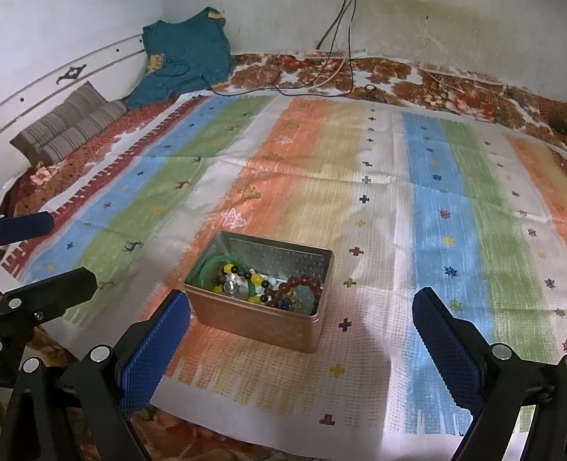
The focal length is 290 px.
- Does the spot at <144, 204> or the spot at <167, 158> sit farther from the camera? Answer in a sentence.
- Given the spot at <144, 204> and the spot at <167, 158>, the farther one from the lens is the spot at <167, 158>.
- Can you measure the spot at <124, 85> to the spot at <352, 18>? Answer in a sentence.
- The vector from the spot at <124, 85> to the spot at <352, 18> has a length of 97.6 centimeters.
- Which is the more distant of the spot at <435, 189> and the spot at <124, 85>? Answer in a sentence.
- Looking at the spot at <435, 189> and the spot at <124, 85>, the one further back is the spot at <124, 85>.
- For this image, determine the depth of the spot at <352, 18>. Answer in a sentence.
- The spot at <352, 18> has a depth from the camera of 87.4 centimeters.
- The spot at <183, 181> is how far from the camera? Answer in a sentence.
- By my estimate, the spot at <183, 181> is 52.3 centimeters from the camera.
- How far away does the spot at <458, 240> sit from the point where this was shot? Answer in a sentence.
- Along the camera's viewing axis, the spot at <458, 240> is 38.4 centimeters out.
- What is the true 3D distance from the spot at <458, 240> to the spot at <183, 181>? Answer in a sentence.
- Taking depth into account, the spot at <458, 240> and the spot at <183, 181> are 49.2 centimeters apart.
